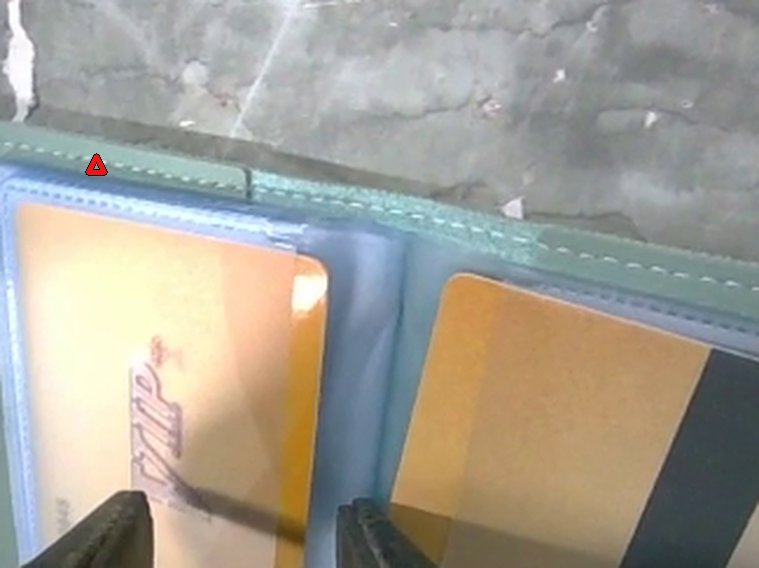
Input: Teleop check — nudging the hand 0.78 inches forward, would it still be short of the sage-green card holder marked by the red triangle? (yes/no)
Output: yes
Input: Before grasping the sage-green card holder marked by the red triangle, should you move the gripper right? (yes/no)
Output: no
